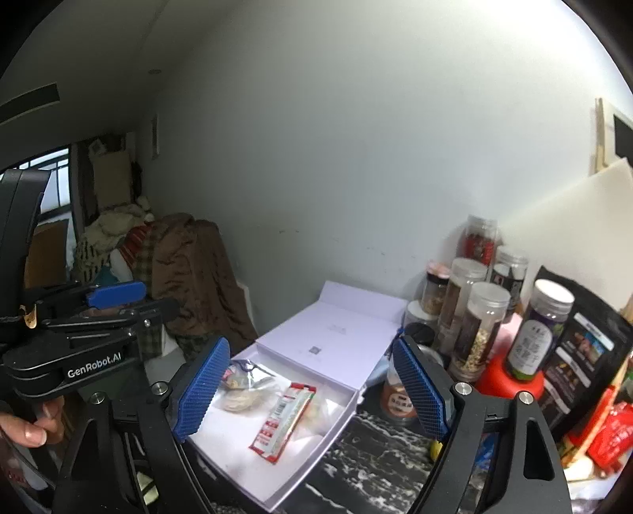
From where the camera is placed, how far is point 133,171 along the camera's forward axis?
6.941 feet

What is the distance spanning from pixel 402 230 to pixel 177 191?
1.389 metres

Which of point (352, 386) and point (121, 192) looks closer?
point (352, 386)

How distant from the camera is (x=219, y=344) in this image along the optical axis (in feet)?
0.346

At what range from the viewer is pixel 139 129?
1.904 m

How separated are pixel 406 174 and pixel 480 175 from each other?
15.7 centimetres

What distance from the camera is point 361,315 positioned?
54.6 centimetres

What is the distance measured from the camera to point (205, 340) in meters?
0.823

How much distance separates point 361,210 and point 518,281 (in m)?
0.373

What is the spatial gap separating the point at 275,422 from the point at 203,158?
43.72 inches

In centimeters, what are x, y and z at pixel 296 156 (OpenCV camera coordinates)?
(-4.5, -31.5, 62.3)

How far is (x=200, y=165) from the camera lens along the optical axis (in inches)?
39.89

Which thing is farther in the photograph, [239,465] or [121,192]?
[121,192]

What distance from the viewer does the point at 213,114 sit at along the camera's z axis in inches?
33.09

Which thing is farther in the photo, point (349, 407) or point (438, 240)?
point (438, 240)

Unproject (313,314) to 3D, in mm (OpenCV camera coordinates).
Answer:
(2, 101, 555)

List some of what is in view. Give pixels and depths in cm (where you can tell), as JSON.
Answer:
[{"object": "red snack packet", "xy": [282, 415], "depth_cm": 32.0}, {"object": "open white box", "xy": [340, 410]}]

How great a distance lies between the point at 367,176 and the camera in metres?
0.506
